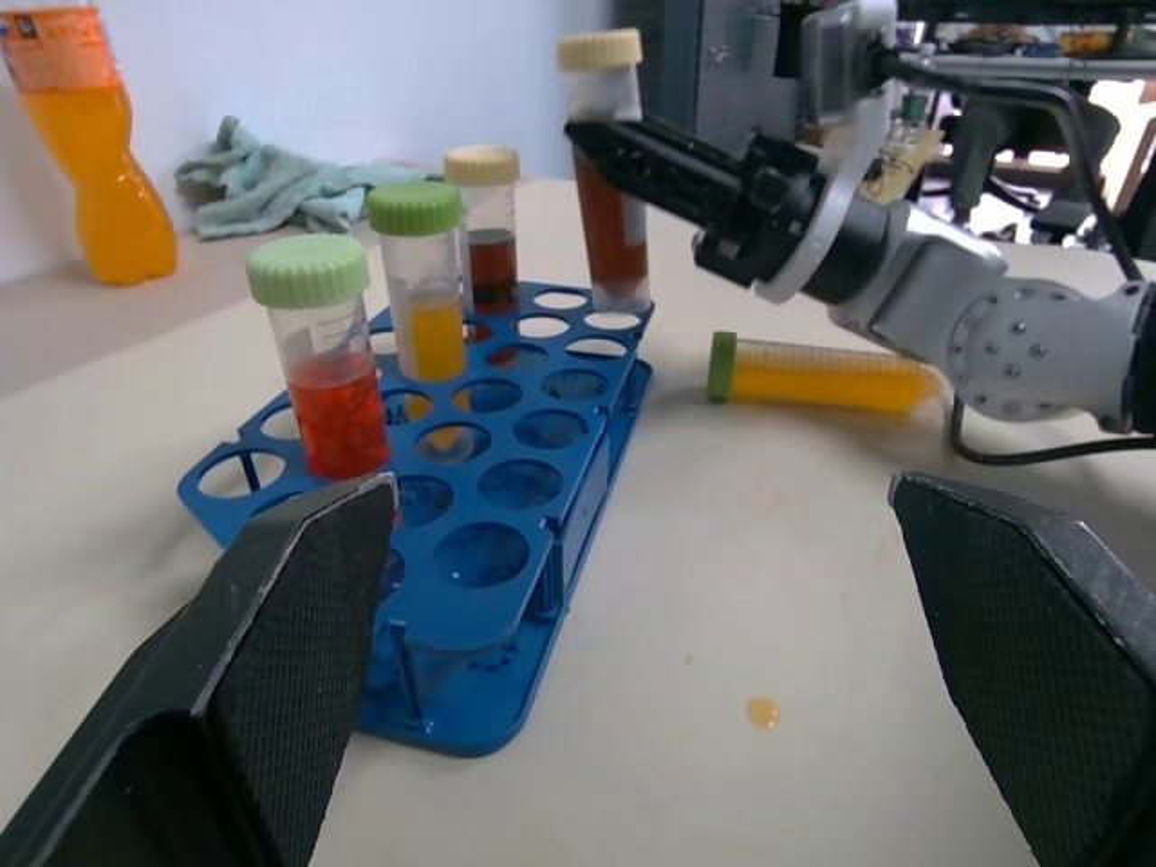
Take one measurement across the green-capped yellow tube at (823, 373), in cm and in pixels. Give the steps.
Real span ≈ 2.8 cm
Endpoints: (822, 403), (825, 347)
Span in the image = sqrt((825 - 822)^2 + (403 - 347)^2) = 56 px
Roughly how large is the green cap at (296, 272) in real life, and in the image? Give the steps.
Real span ≈ 3.2 cm
Endpoints: (250, 281), (366, 261)
Span in the image = sqrt((366 - 250)^2 + (281 - 261)^2) = 118 px
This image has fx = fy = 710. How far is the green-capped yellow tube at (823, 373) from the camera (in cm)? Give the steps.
Distance = focal length * real span / span in the image = 710 * 2.8 / 56 = 35.5 cm
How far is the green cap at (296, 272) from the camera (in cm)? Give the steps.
Distance = focal length * real span / span in the image = 710 * 3.2 / 118 = 19.3 cm
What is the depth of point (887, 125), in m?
0.28
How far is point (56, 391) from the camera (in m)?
0.39
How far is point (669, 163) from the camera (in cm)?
28.2
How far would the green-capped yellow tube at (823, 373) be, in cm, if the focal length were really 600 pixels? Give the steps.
Distance = focal length * real span / span in the image = 600 * 2.8 / 56 = 30.0 cm
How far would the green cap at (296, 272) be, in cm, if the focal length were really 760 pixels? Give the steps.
Distance = focal length * real span / span in the image = 760 * 3.2 / 118 = 20.6 cm
